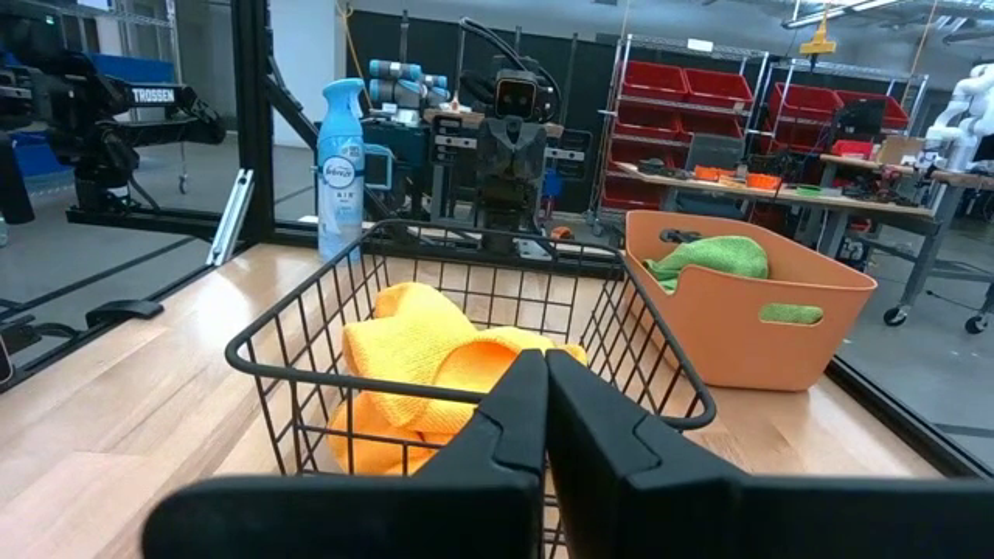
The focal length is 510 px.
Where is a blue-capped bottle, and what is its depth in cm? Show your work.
Pixel: (339, 137)
Edge pixels: (319, 170), (364, 170)
Size in the image = 364 - 319 = 45 px
Actual size ≈ 5.6 cm
Distance = focal length · actual size / size in the image = 510 · 5.6 / 45 = 63.5 cm
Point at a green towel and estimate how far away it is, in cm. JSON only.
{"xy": [733, 255], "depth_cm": 59.2}
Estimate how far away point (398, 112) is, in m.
2.549
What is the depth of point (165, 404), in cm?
36.8
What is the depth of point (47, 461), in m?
0.302
